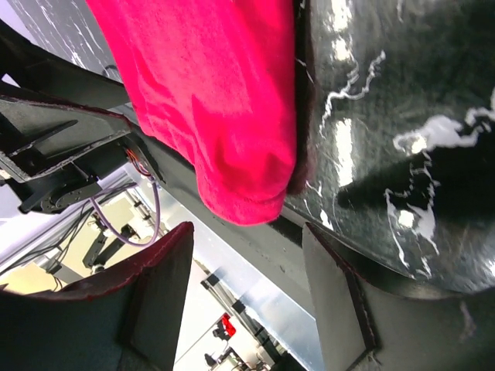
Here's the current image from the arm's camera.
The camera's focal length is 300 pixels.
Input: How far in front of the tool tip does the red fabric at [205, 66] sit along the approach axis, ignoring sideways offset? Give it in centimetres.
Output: 4.8 cm
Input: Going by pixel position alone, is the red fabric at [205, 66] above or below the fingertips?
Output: above
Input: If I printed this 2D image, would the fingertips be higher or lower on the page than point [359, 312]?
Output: higher
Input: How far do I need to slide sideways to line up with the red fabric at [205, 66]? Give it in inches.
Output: left 0.7 in
